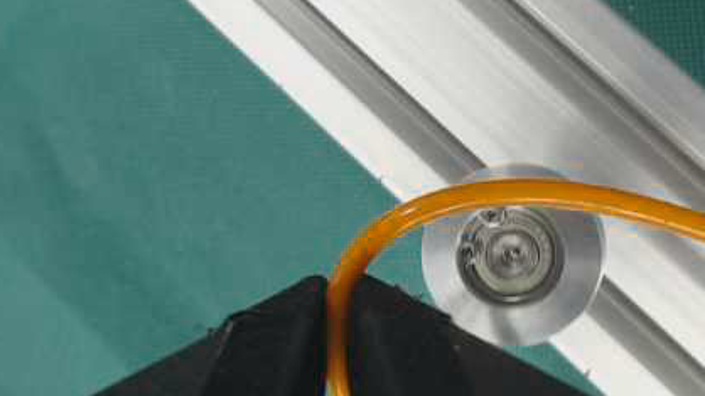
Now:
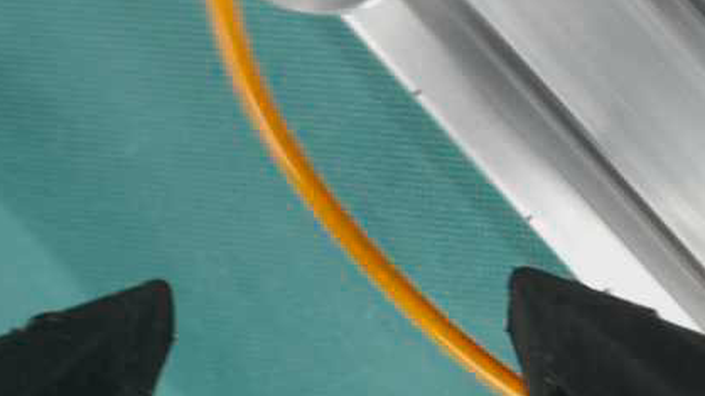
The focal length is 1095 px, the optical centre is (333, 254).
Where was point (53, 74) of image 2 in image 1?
hidden
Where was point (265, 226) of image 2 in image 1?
out of view
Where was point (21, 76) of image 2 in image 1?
hidden
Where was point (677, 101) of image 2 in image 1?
out of view
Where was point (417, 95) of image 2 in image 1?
[592, 369]
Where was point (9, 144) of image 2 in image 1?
out of view
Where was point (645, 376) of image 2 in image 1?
on the gripper
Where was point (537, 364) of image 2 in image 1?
on the gripper
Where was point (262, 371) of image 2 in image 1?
out of view
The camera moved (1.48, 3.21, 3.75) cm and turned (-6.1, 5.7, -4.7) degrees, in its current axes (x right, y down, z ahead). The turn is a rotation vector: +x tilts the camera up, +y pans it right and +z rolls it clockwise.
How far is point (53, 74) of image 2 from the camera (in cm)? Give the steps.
Same point in image 1: hidden, so can't triangulate
Estimated depth ~ 24.1 cm
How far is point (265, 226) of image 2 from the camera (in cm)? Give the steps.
Same point in image 1: out of view, so can't triangulate
Estimated depth ~ 23.9 cm
